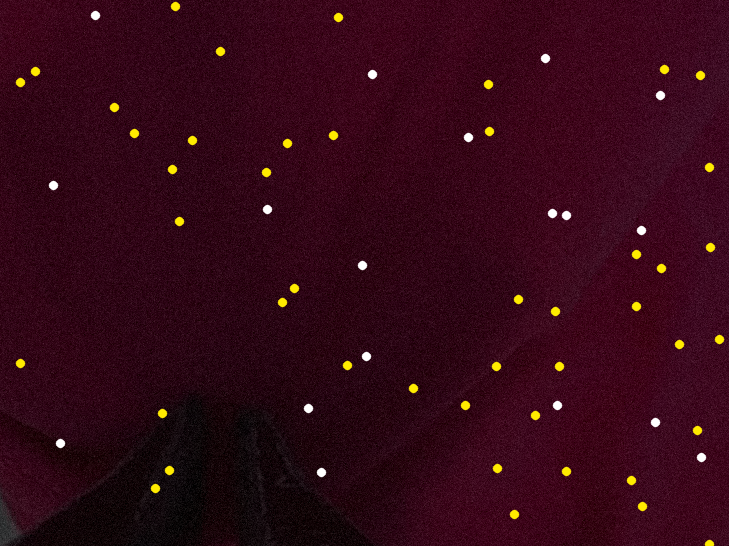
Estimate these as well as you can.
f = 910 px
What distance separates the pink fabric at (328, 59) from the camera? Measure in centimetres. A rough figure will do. Along the camera's viewing axis, the pink fabric at (328, 59) is 13 centimetres out.
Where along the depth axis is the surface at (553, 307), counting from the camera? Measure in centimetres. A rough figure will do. In this image, the depth of the surface at (553, 307) is roughly 15 centimetres.
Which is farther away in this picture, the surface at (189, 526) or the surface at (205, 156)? Of the two, the surface at (189, 526) and the surface at (205, 156), the farther is the surface at (205, 156).
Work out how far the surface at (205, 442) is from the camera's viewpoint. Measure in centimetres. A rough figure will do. The camera sees the surface at (205, 442) at a depth of 12 centimetres.
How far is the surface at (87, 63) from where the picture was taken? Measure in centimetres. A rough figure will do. In camera coordinates, the surface at (87, 63) has a depth of 13 centimetres.
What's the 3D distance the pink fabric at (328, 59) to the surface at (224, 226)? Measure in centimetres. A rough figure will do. The 3D distance between the pink fabric at (328, 59) and the surface at (224, 226) comes to 3 centimetres.
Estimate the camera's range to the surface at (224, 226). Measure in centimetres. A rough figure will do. The camera sees the surface at (224, 226) at a depth of 14 centimetres.
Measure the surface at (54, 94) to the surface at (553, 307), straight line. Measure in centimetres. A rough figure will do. A string stretched from the surface at (54, 94) to the surface at (553, 307) would measure 8 centimetres.
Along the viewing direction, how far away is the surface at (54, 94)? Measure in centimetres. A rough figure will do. The surface at (54, 94) lies at roughly 13 centimetres from the camera.
